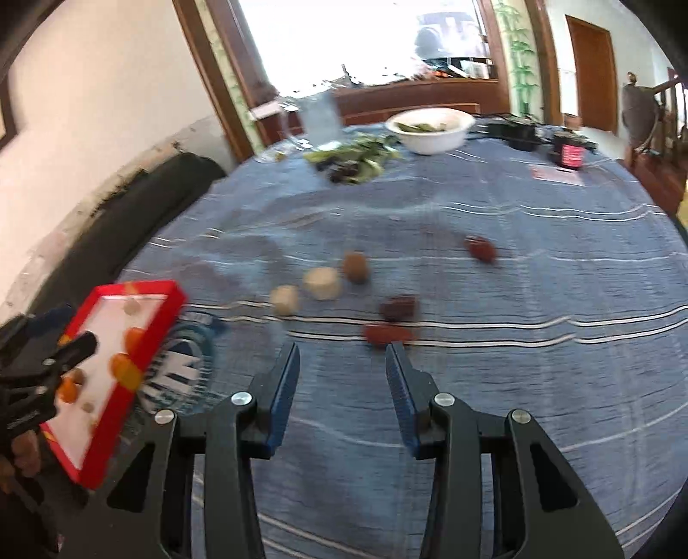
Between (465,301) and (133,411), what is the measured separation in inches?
12.41

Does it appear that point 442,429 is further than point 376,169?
No

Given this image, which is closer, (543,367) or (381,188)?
(543,367)

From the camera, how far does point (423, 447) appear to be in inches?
2.45

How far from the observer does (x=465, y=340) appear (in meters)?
0.156

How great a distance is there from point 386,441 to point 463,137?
42.7cm

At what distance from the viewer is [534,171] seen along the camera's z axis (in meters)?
0.280

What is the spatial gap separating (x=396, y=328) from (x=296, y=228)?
0.194 meters

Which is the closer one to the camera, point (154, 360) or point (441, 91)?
point (154, 360)

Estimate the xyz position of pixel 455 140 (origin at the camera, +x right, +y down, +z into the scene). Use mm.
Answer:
(179, -223, 342)

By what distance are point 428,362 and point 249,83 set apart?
1569mm

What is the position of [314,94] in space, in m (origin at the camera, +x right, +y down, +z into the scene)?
(-0.050, -0.365, 0.415)

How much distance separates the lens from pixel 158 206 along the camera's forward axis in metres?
0.981

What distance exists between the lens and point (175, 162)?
1055 mm

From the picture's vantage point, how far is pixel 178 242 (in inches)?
15.99

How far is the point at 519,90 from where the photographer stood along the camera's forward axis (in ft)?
2.402

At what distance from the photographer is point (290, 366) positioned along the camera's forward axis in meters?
0.097
